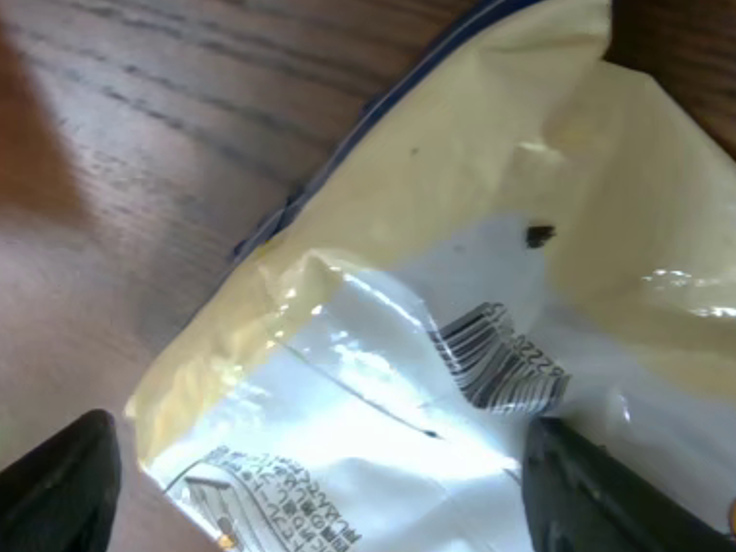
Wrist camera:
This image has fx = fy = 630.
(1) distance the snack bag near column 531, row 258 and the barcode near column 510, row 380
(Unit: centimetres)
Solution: 1.7 centimetres
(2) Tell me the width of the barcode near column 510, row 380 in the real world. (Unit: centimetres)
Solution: 1.1 centimetres
